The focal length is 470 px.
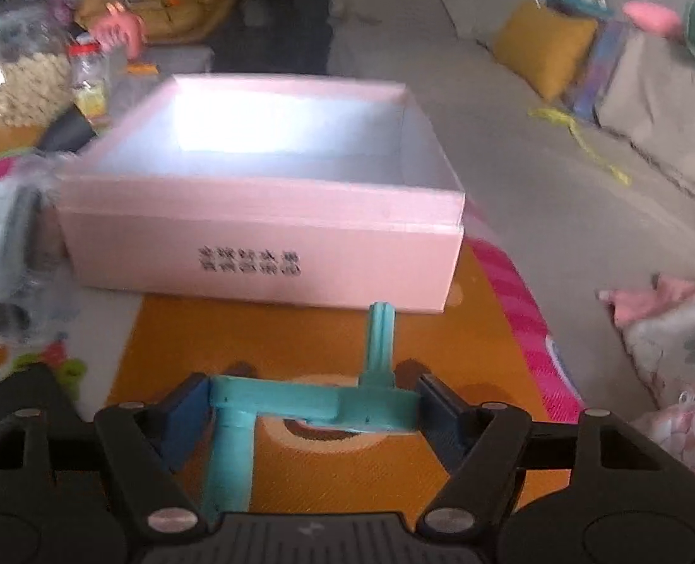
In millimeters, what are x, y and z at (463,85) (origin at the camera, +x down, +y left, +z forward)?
(-474, -287, 1049)

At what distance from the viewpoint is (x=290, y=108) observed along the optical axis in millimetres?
370

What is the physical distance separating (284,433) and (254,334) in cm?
6.0

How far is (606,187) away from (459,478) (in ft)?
2.283

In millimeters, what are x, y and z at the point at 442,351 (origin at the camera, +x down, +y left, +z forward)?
(33, -46, 224)

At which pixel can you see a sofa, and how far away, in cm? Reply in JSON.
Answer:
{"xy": [684, 130], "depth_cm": 73.9}

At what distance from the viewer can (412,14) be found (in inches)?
69.76

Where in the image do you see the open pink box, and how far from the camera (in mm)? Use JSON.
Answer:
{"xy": [267, 199], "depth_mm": 203}

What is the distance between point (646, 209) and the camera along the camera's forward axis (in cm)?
57.9

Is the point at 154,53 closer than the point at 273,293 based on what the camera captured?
No

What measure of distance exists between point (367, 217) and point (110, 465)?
163 mm

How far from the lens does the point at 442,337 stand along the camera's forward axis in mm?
231

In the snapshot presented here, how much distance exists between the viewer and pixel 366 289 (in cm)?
23.3

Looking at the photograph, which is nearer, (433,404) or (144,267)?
(433,404)

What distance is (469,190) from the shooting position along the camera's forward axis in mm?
565

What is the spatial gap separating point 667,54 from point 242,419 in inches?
44.74

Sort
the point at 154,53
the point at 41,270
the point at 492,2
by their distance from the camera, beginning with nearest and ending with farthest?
the point at 41,270 → the point at 154,53 → the point at 492,2

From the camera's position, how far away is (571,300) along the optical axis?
1.316ft

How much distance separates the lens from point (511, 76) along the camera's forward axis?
1214 mm
